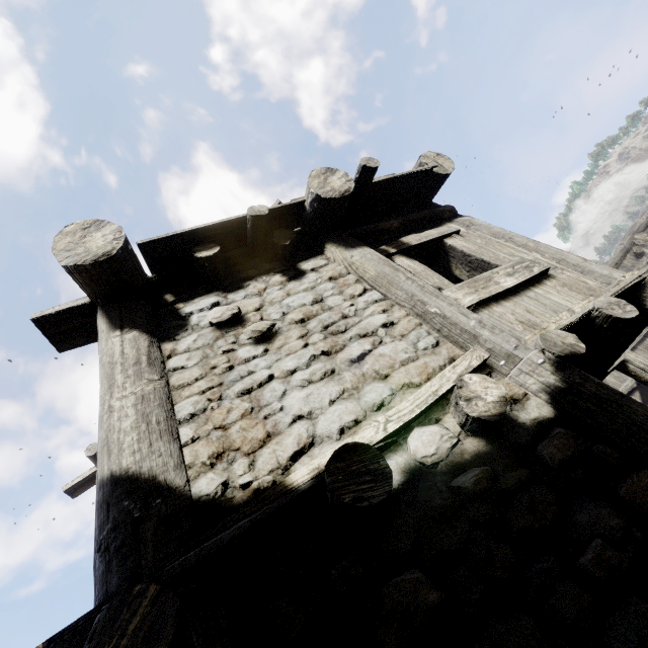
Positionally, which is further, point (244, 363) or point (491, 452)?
point (244, 363)

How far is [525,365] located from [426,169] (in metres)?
3.56

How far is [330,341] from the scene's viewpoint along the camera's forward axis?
281 centimetres

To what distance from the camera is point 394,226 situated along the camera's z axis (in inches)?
186

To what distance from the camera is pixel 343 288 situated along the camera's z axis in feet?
11.4

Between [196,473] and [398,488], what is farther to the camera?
[196,473]

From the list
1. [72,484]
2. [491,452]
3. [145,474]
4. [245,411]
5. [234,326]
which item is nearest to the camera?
[145,474]

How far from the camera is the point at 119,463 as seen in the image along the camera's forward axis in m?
1.85

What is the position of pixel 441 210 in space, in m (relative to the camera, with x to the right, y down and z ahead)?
(1.84, -1.78, 5.05)

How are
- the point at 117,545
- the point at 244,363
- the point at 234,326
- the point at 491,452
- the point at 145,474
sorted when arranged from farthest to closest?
the point at 234,326
the point at 244,363
the point at 491,452
the point at 145,474
the point at 117,545

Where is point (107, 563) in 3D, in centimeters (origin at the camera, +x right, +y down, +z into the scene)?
(-100, 111, 150)

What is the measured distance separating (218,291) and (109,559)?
2518 millimetres

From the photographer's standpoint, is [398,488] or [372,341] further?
[372,341]

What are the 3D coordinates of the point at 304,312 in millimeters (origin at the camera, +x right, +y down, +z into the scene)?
(-194, -115, 3188)

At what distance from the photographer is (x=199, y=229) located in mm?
3490

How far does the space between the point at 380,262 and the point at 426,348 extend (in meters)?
1.26

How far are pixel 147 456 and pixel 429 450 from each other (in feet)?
5.40

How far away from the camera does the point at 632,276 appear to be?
334cm

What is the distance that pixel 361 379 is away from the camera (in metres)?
2.44

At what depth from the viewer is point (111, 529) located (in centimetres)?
160

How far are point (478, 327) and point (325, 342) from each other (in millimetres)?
1264

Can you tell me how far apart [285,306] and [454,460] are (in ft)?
6.76

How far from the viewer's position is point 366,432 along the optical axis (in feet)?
6.47
